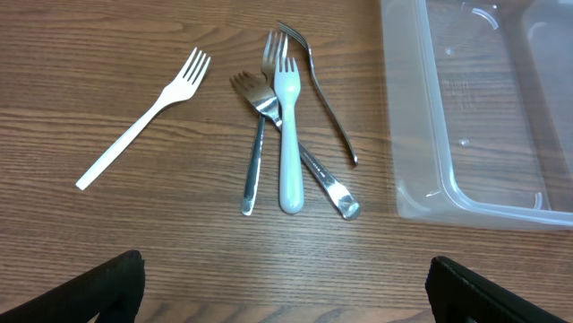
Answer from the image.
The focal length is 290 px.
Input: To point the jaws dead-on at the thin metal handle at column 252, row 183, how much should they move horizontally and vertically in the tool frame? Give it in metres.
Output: 0.032 m to the left, then 0.063 m down.
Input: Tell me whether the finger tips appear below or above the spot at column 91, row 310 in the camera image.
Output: Above.
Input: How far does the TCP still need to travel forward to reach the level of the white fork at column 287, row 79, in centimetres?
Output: 22.2 cm.
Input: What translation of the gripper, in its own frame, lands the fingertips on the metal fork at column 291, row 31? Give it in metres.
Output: 0.005 m to the right, then 0.060 m up, then 0.293 m forward.
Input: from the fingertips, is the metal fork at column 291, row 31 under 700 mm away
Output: Yep.
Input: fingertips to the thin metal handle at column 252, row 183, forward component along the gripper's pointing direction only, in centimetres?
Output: 16.1 cm.
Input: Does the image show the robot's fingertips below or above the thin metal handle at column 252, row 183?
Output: Below.
